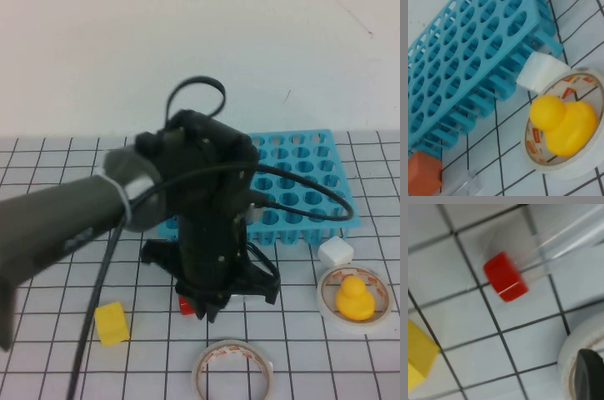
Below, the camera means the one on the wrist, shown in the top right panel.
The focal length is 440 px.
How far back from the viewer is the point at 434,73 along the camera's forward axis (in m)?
0.518

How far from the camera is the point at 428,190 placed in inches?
18.48

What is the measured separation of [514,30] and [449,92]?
0.315ft

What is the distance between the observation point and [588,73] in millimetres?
356

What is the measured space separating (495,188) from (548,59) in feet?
0.406

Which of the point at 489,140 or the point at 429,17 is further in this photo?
the point at 429,17

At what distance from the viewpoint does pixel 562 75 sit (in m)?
0.376

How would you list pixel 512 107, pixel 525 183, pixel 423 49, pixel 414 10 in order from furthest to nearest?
pixel 414 10
pixel 423 49
pixel 512 107
pixel 525 183

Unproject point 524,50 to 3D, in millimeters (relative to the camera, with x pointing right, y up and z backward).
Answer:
(17, 45, -426)

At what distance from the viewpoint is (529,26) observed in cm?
39.4

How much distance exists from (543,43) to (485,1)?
3.79 inches

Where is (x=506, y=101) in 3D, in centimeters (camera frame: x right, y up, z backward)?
(0.1, -0.3, -45.2)

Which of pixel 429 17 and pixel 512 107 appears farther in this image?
pixel 429 17

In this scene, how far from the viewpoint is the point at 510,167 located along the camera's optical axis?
15.68 inches

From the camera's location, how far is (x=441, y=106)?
45.7 cm

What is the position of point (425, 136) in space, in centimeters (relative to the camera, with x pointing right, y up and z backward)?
(-8.8, -4.2, -48.3)

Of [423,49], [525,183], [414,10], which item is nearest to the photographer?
[525,183]

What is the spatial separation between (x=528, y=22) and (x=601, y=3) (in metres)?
0.070

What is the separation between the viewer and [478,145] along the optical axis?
45.5cm

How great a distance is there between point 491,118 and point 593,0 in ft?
0.491

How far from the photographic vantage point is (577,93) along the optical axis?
14.80 inches

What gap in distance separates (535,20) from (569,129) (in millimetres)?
112
